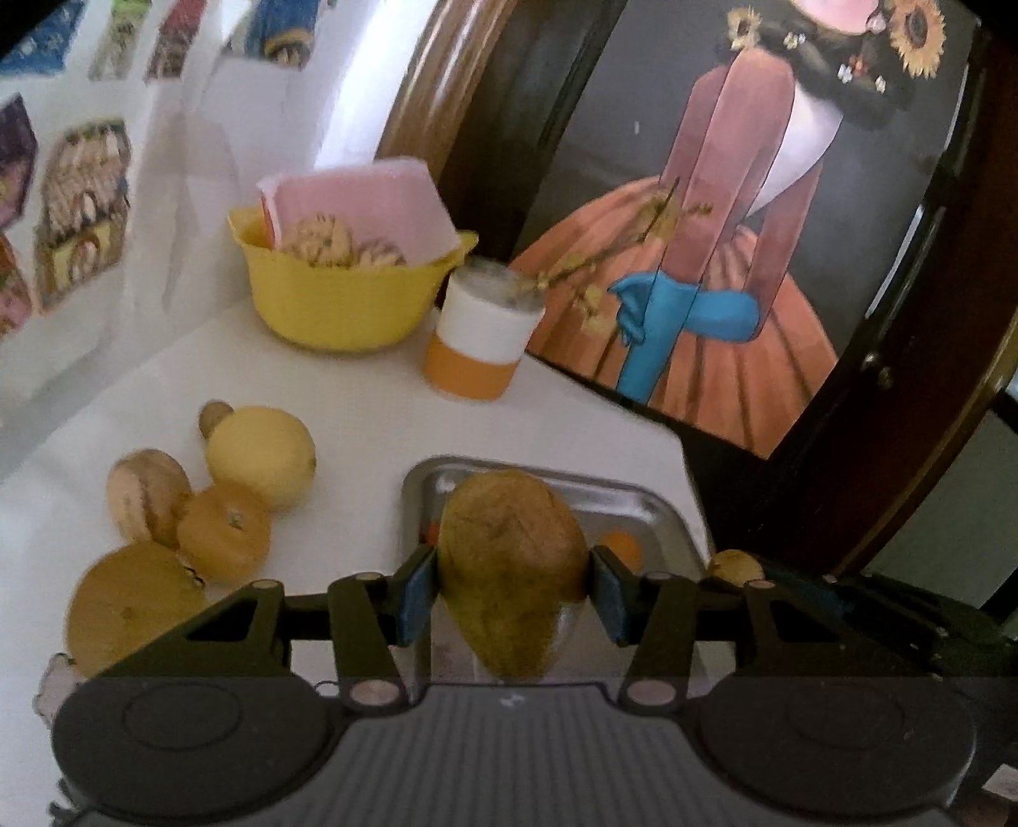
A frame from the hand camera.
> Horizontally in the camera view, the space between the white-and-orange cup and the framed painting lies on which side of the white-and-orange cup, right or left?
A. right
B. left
A
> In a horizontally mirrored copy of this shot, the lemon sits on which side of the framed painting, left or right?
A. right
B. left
A
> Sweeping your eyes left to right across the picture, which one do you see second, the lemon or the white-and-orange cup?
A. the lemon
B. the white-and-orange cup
B
